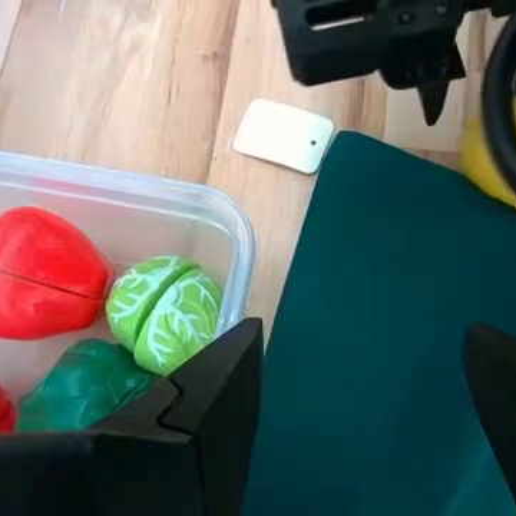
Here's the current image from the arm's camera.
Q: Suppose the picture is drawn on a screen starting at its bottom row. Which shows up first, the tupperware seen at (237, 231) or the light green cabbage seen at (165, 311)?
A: the light green cabbage
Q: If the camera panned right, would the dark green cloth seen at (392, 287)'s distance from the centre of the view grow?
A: no
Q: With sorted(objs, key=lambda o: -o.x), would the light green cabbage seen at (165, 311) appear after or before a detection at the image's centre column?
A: after
